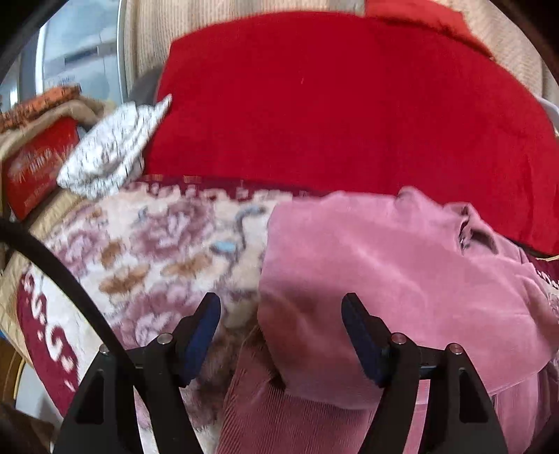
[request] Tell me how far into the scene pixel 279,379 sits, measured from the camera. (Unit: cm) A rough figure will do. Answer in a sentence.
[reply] From where the picture was taken, pixel 279,379 is about 12 centimetres away.
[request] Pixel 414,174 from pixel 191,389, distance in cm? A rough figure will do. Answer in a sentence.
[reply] Measured in 3D, the distance from pixel 414,174 to pixel 191,389 is 42 centimetres.
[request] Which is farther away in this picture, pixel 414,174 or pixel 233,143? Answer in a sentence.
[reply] Given pixel 414,174 and pixel 233,143, the farther one from the lens is pixel 233,143.
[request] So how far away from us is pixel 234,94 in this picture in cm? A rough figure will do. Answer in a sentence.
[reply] The camera sees pixel 234,94 at a depth of 37 centimetres.
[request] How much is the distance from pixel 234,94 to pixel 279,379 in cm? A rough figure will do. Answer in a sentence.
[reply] The estimated distance from pixel 279,379 to pixel 234,94 is 48 centimetres.
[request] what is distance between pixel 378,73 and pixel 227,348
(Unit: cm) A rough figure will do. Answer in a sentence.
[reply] The actual distance between pixel 378,73 and pixel 227,348 is close to 50 centimetres.
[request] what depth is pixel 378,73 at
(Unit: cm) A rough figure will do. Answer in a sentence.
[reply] The distance from the camera to pixel 378,73 is 30 centimetres.
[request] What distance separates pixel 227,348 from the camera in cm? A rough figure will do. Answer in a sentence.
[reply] The scene depth at pixel 227,348 is 14 centimetres.
